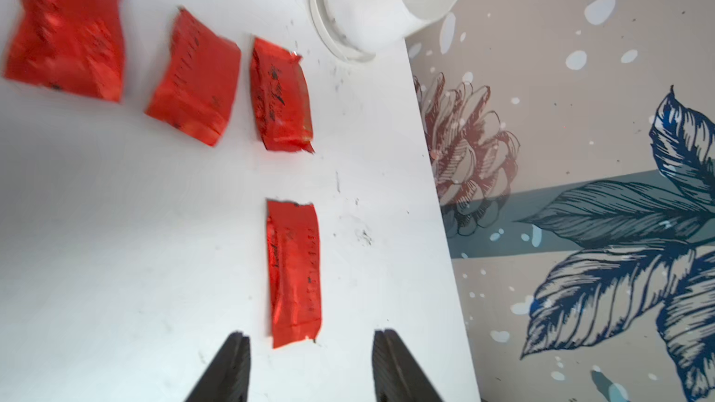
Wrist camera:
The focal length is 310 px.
Operator: What's the left-right separation from the fingertips to the lone red foil sachet at [293, 274], in centimeters? No need to be exact.
Robot: 2 to the left
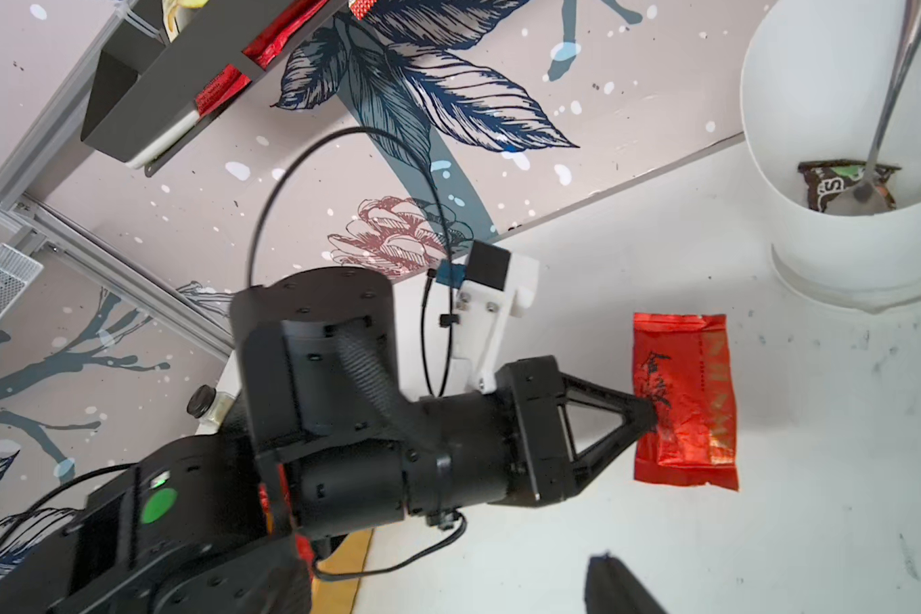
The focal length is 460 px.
Operator: What's the left-right separation from the fingertips to the spoon, in centimeters? No need to be exact.
Robot: 27 to the right
